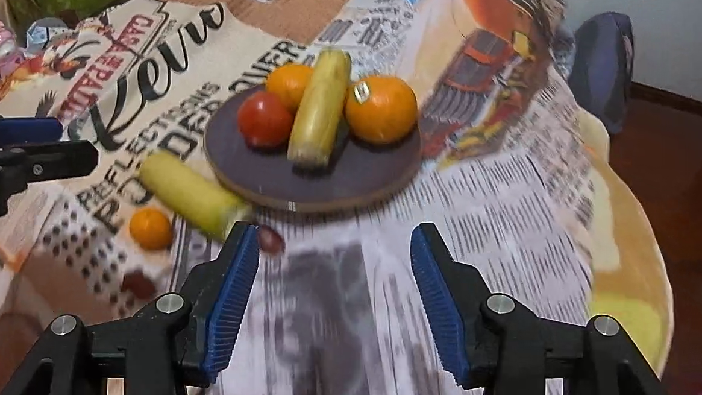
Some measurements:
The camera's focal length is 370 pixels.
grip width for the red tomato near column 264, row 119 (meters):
0.043
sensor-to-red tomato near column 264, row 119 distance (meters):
0.305
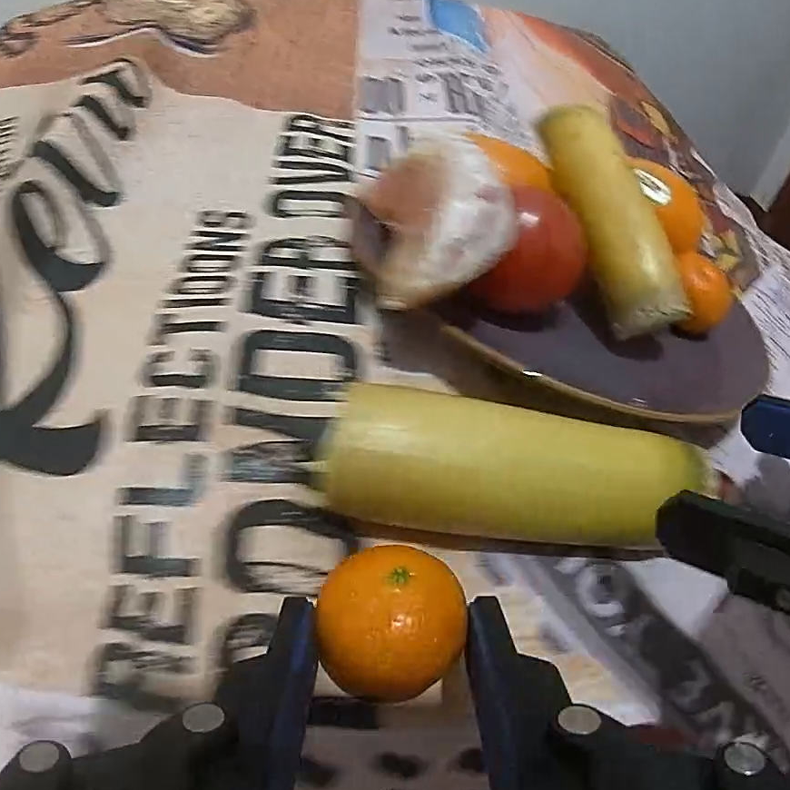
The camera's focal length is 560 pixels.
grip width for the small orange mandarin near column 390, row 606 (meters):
0.031
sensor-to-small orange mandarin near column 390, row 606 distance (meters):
0.108
